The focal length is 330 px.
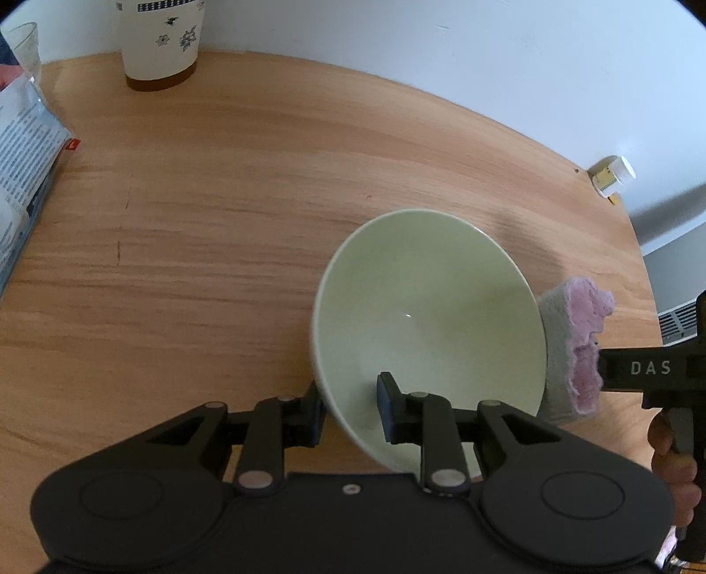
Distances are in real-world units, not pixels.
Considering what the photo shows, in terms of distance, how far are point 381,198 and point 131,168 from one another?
168 mm

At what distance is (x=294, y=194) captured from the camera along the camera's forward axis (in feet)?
0.62

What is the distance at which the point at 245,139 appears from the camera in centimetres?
19.2

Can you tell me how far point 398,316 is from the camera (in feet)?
0.51

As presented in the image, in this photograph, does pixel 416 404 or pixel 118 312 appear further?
pixel 118 312

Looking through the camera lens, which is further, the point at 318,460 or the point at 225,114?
the point at 225,114

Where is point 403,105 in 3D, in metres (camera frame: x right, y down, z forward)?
(0.044, -0.177, 0.257)

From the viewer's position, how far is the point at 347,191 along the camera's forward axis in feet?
0.67

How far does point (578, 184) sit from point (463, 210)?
0.812 ft

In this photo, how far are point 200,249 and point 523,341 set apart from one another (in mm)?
175

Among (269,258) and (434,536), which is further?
(269,258)

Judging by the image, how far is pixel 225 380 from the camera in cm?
14.7

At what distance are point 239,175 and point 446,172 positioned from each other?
161 mm

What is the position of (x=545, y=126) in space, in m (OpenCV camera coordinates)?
(0.229, -0.210, 0.304)

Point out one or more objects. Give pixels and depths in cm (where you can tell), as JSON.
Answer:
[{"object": "wooden table", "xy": [221, 221], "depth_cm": 17.0}, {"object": "patterned paper cup", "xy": [159, 44]}, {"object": "cloth", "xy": [578, 349]}, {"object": "pale green bowl", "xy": [433, 309], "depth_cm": 16.0}, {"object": "small white-capped bottle", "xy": [613, 177], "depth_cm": 32.8}, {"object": "printed plastic packet", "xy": [22, 146]}]

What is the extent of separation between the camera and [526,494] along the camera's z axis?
0.05 metres

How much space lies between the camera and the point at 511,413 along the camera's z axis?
82 mm

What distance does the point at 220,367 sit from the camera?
0.15 meters
